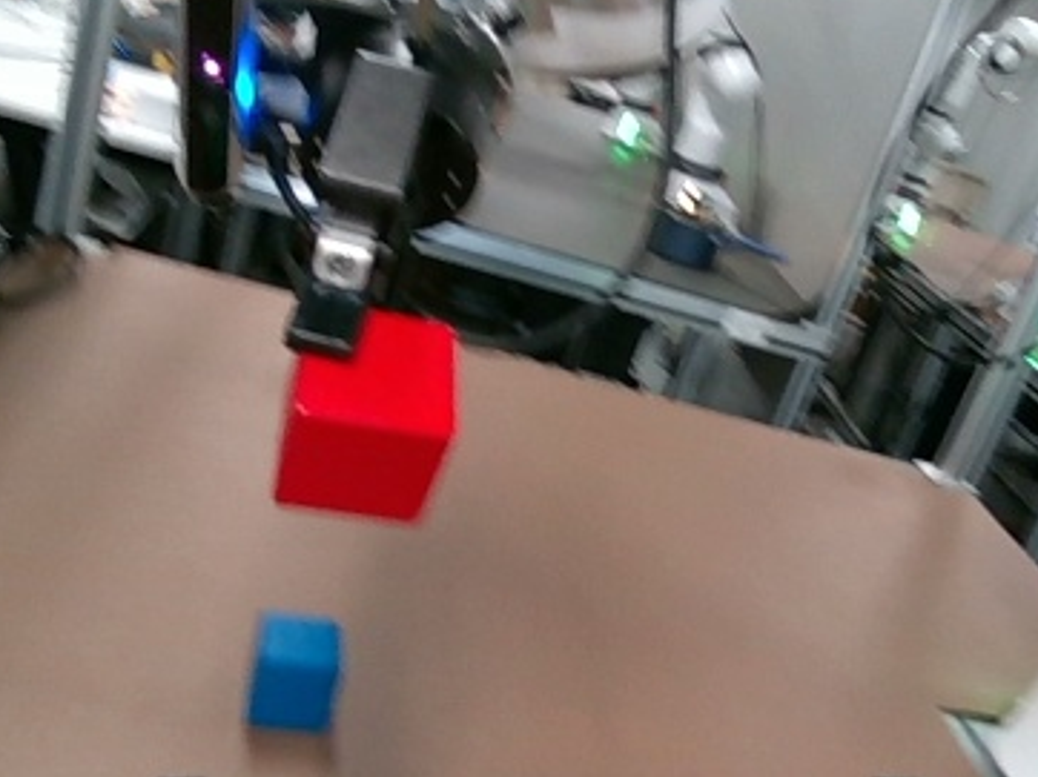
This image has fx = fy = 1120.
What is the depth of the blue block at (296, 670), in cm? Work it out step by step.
Real size ≈ 6.7 cm
Opposite edges: (288, 728), (304, 617)
Size in the image = √((304 - 288)² + (728 - 617)²) = 112 px
Depth = focal length × real size / size in the image = 1120 × 6.7 / 112 = 67.0 cm
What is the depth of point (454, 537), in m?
0.973
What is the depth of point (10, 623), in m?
0.692
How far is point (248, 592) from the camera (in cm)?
80.0
